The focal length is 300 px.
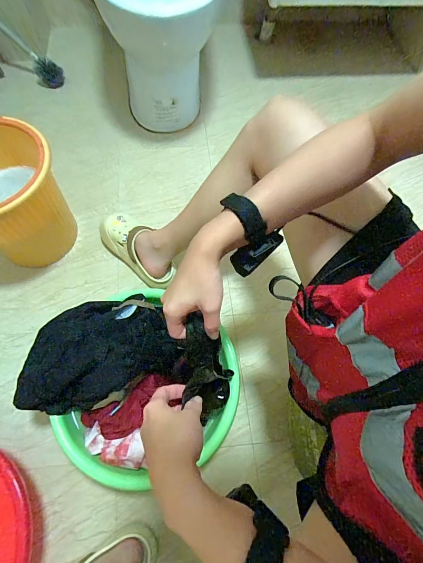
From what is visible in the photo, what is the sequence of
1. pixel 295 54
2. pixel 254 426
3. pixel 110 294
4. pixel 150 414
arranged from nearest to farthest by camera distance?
pixel 150 414 < pixel 254 426 < pixel 110 294 < pixel 295 54

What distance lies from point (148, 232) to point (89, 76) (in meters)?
0.83

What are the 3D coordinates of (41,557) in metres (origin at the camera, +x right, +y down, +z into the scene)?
(-0.314, 0.510, 0.542)

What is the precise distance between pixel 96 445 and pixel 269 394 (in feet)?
1.28

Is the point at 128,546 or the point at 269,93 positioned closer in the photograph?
the point at 128,546

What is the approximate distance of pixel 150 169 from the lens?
3.075 ft

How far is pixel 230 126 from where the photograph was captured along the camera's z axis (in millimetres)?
1030

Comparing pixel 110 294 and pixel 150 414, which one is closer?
pixel 150 414

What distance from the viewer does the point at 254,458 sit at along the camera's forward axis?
655mm

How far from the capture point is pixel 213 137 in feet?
3.28

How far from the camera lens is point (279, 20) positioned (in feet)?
3.62

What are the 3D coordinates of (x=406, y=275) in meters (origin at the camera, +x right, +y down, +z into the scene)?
(0.155, -0.005, 0.247)

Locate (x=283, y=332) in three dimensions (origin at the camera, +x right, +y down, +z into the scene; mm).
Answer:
(183, 131, 781)

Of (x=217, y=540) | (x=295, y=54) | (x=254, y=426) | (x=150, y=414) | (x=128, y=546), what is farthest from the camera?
(x=295, y=54)

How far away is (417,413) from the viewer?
22.8 centimetres

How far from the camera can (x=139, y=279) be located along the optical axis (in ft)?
2.58

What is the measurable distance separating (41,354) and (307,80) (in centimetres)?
121.8

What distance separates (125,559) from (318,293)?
1.750ft

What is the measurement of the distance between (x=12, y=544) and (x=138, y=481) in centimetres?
28.3

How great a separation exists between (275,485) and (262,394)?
178 mm

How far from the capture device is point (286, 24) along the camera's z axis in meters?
1.14

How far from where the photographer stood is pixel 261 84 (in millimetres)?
1084

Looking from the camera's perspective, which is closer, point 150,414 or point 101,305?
point 150,414
